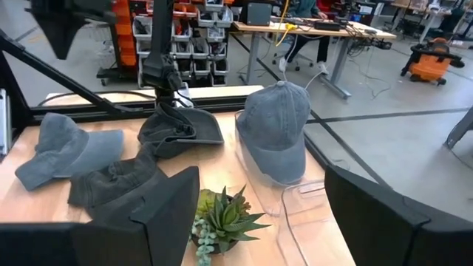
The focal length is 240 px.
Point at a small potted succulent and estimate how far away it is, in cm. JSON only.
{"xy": [224, 220], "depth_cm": 35.6}
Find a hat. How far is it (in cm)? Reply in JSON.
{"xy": [271, 120], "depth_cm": 47.0}
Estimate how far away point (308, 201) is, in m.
0.517
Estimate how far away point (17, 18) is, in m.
3.864
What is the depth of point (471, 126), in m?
2.203
